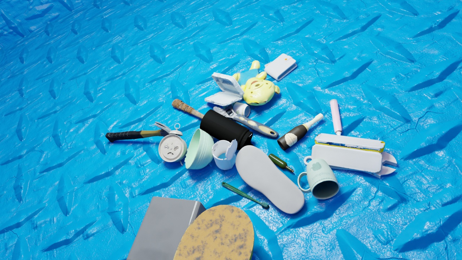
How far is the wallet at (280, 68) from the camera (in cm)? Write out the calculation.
Endpoints: (269, 75), (292, 57)
Real span ~ 12.1 cm
Span in the image = sqrt((292 - 269)**2 + (75 - 57)**2) = 29 px
Focal length ~ 330 px
Depth = focal length * real span / span in the image = 330 * 12.1 / 29 = 137.7 cm
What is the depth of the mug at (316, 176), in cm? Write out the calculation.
Endpoints: (297, 181), (337, 181)
Real span ~ 12.2 cm
Span in the image = 337 - 297 = 40 px
Depth = focal length * real span / span in the image = 330 * 12.2 / 40 = 100.6 cm
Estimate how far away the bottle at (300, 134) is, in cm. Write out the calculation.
Endpoints: (280, 146), (323, 115)
Real span ~ 18.4 cm
Span in the image = sqrt((323 - 280)**2 + (146 - 115)**2) = 53 px
Depth = focal length * real span / span in the image = 330 * 18.4 / 53 = 114.6 cm
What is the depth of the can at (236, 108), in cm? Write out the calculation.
Endpoints: (225, 107), (249, 114)
Real span ~ 10.0 cm
Span in the image = sqrt((249 - 225)**2 + (114 - 107)**2) = 25 px
Depth = focal length * real span / span in the image = 330 * 10.0 / 25 = 132.0 cm
